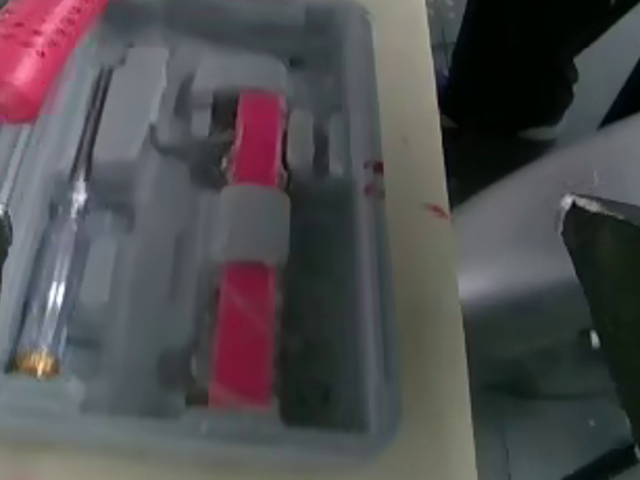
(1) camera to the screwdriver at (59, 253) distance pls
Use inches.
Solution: ~9.4 in
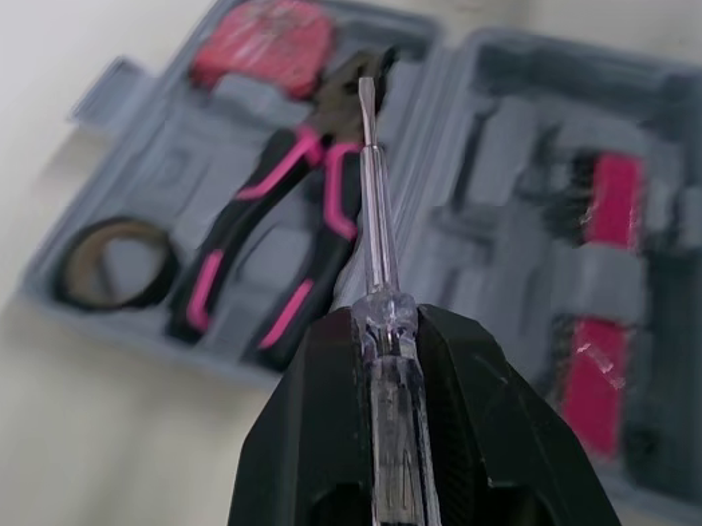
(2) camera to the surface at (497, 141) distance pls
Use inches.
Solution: ~8.6 in
